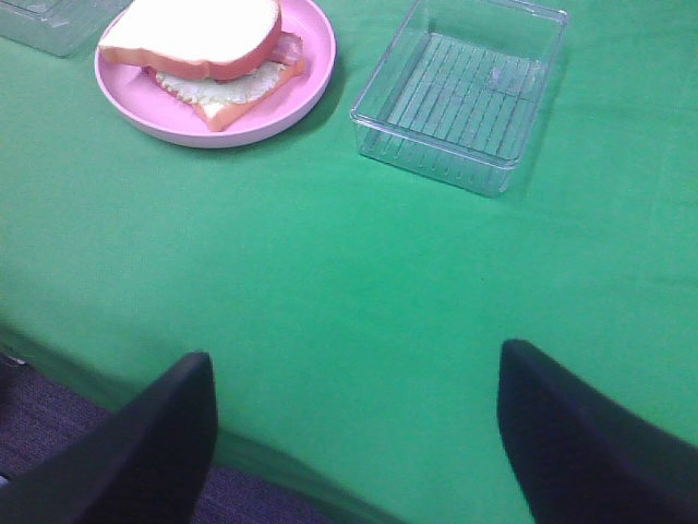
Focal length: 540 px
[request] Report fingertip-to-plate at pixel [170, 120] range. (Unit: cm)
[reply] 37.9
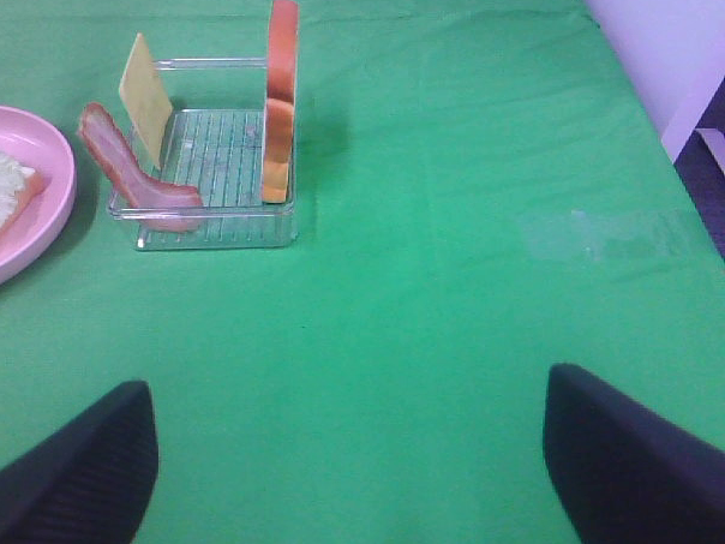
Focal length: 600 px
[request] Report fingertip-to-bacon at pixel [99, 132] range. (Unit: cm)
[reply] 34.9
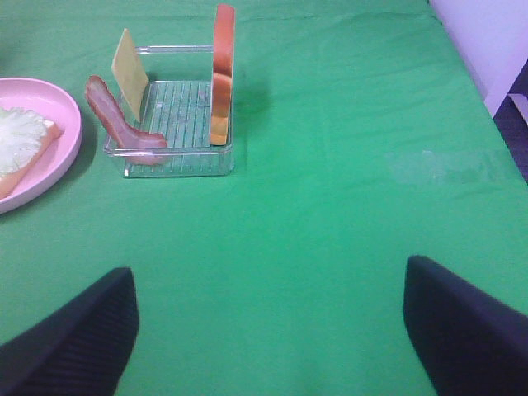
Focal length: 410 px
[request] Report fingertip-to-bacon at pixel [129, 136] range. (Unit: cm)
[reply] 37.3
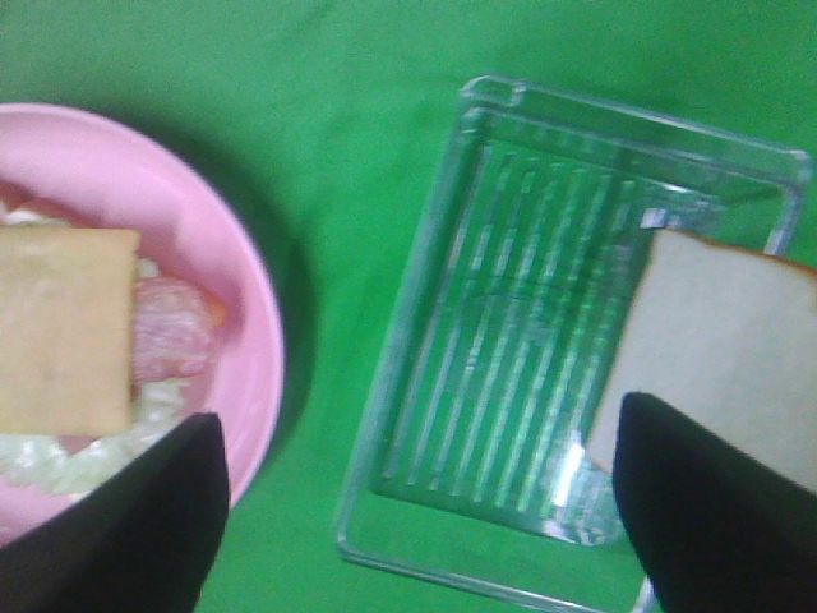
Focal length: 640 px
[request] Report fingertip-to-plate at pixel [78, 158] range. (Unit: cm)
[reply] 23.9
